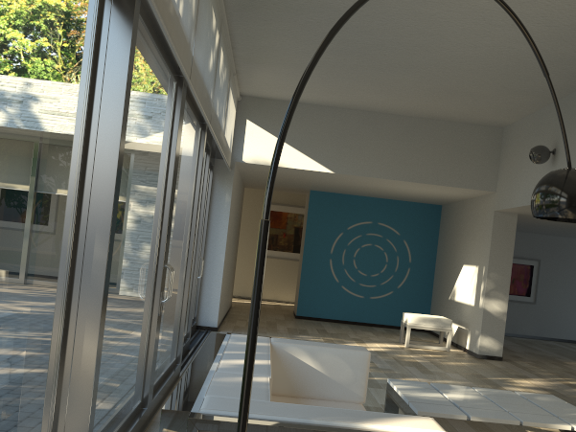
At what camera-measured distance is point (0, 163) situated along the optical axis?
232cm

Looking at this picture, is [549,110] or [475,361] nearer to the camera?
[549,110]

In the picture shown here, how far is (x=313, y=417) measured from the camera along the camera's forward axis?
2.52 metres

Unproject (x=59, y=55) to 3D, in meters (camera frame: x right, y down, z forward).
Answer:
(-0.74, -0.52, 2.81)

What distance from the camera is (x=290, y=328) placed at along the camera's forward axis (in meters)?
12.5

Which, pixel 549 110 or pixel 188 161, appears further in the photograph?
pixel 549 110

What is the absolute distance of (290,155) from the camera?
36.1ft

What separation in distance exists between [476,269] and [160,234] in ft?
24.1

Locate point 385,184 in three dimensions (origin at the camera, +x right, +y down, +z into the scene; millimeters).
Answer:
(1358, -437, 11773)

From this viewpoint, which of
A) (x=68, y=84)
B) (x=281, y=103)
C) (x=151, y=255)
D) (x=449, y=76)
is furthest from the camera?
(x=281, y=103)

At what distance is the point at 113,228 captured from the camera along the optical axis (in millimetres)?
3342

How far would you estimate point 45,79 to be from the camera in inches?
105

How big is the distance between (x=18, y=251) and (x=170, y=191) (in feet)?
8.42

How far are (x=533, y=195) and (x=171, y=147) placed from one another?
2559 millimetres

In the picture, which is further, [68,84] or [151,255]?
[151,255]

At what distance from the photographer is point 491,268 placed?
11020mm

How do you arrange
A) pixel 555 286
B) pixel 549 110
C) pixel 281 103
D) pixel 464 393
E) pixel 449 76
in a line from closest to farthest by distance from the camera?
pixel 464 393
pixel 449 76
pixel 549 110
pixel 281 103
pixel 555 286

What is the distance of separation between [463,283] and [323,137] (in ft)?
10.4

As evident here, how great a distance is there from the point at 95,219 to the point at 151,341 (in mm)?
1946

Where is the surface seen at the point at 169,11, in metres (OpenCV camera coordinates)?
(-0.55, -0.96, 4.05)

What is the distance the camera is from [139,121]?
3.95 m

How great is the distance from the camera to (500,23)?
21.4 feet

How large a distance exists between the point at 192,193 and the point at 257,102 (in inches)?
170
